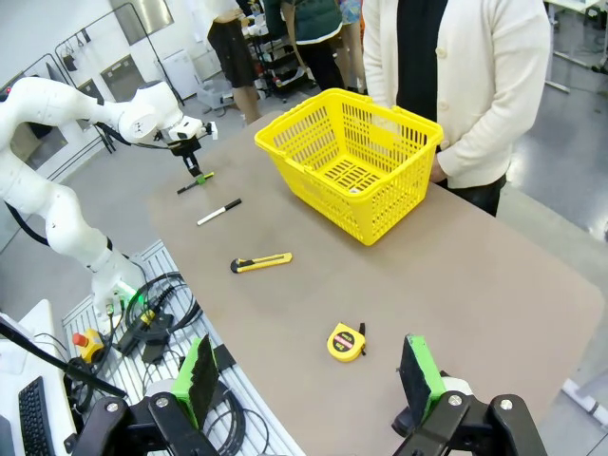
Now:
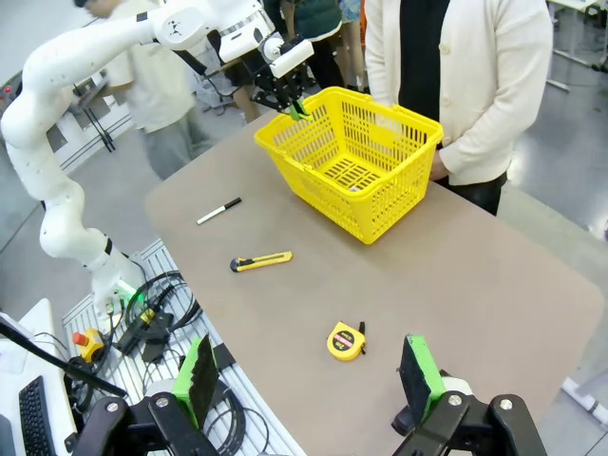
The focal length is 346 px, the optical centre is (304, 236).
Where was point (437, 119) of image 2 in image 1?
[436, 121]
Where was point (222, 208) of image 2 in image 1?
[223, 209]
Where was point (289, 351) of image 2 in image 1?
[289, 352]
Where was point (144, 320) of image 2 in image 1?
[144, 321]
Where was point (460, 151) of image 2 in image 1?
[457, 155]
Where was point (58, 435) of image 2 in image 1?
[57, 436]
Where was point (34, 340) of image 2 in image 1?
[34, 341]
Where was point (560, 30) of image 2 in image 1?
[559, 32]
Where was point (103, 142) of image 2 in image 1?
[103, 144]
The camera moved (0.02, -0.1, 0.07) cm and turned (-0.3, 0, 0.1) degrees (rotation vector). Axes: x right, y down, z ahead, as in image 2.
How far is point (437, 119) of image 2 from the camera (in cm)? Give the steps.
Same point in image 1: (436, 121)
Lens distortion: too large to triangulate
Depth by eye: about 75.0 cm
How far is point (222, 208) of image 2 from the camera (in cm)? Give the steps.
Same point in image 1: (223, 209)
Lens distortion: small
With the camera's turn undone = (223, 209) rotated by (0.3, 0, -0.1) degrees = (223, 207)
Shift in x = 223 - 222 = 1 px, too small to triangulate
Depth by eye: about 91.0 cm
